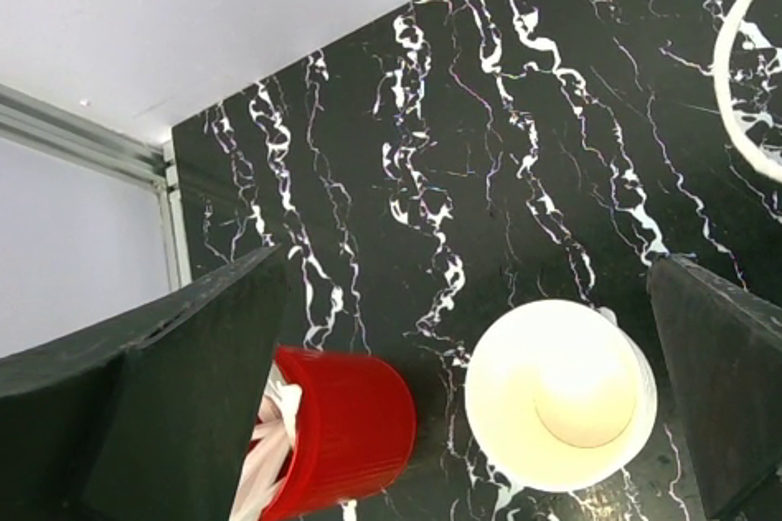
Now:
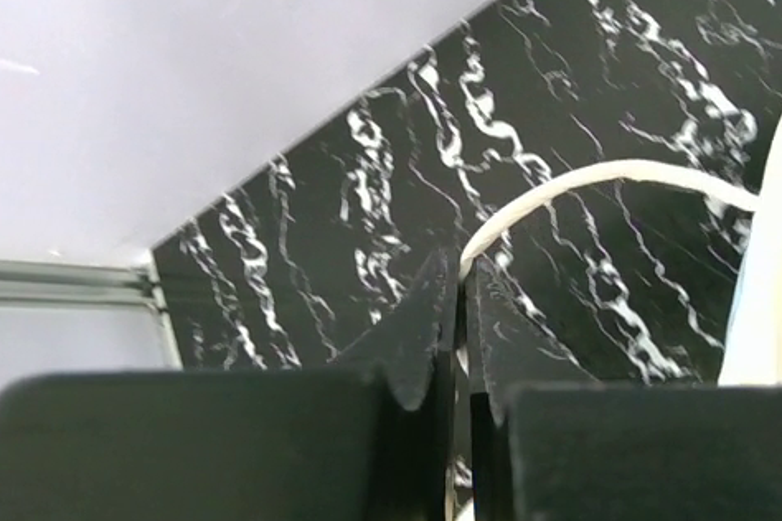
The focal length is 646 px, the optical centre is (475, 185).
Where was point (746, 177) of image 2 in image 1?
[771, 105]
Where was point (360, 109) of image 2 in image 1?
[406, 14]
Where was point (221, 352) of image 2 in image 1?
[230, 227]
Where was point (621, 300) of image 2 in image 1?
[638, 206]
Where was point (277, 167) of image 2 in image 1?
[315, 60]
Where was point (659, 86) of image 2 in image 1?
[699, 18]
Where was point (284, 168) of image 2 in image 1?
[321, 62]
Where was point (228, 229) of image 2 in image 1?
[255, 114]
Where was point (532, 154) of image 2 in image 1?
[569, 68]
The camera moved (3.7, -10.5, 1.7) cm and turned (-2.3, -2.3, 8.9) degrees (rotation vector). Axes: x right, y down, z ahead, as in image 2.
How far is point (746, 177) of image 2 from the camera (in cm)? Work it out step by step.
Match in image 1: (771, 105)
Lens distortion: small
With the camera's turn undone = (771, 105) rotated by (2.3, 2.3, -8.9) degrees = (787, 29)
Disparity in y = 29 − 177 = -148 px
Pixels from centre = 29 − 185 = -156 px
Depth = (focal length × move down − pixels from centre × move ahead) ÷ disparity = (646 × (-10.5) − (-156) × 1.7) ÷ (-148) = (-6783 − (-265.2)) ÷ (-148) = -6517.8 ÷ (-148) = 44.0 cm
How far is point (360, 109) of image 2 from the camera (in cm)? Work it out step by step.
Match in image 1: (406, 14)
Lens distortion: small
With the camera's turn undone = (406, 14) rotated by (2.3, 2.3, -8.9) degrees = (404, -2)
Disparity in y = -2 − 109 = -111 px
Pixels from centre = -2 − 185 = -187 px
Depth = (focal length × move down − pixels from centre × move ahead) ÷ disparity = (646 × (-10.5) − (-187) × 1.7) ÷ (-111) = (-6783 − (-317.9)) ÷ (-111) = -6465.1 ÷ (-111) = 58.2 cm
